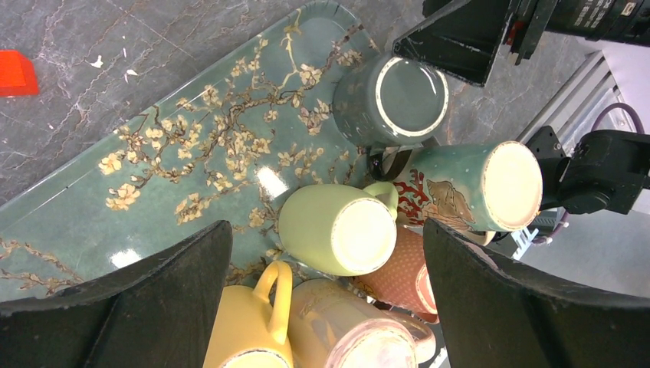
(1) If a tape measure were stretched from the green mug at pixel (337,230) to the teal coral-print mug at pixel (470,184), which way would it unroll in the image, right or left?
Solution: right
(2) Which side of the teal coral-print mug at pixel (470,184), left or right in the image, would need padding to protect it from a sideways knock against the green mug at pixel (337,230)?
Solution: left
